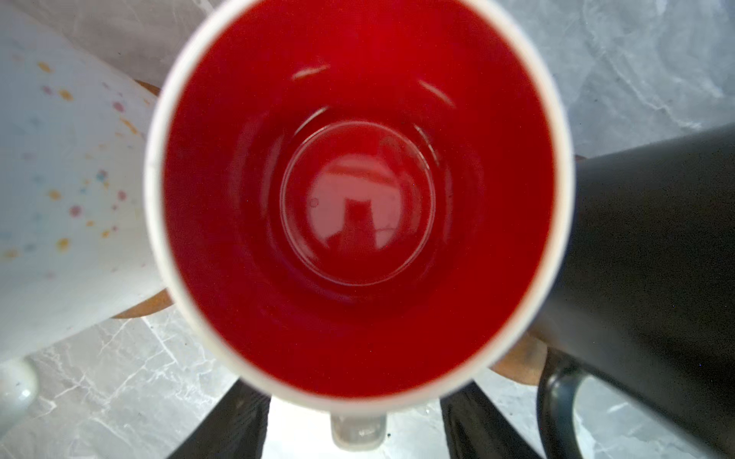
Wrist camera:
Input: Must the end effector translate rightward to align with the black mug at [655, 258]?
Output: Yes.
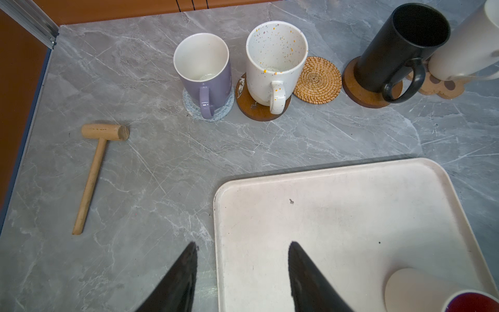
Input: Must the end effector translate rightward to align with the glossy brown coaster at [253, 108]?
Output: Yes.
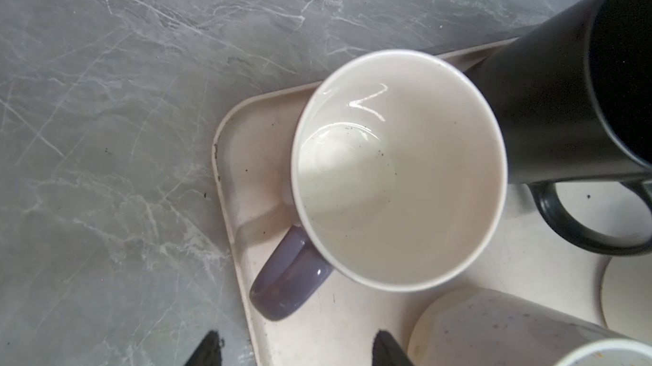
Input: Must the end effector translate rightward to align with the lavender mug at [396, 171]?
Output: Yes.
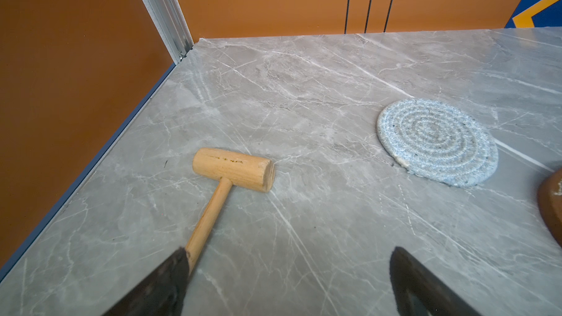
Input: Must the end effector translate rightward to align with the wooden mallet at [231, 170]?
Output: No.
